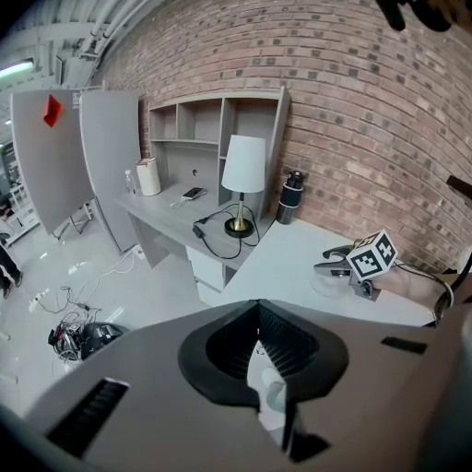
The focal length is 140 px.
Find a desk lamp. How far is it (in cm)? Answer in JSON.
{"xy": [246, 153], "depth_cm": 39.9}
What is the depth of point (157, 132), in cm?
72.7
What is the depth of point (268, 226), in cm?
69.5
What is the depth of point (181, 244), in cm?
106.1
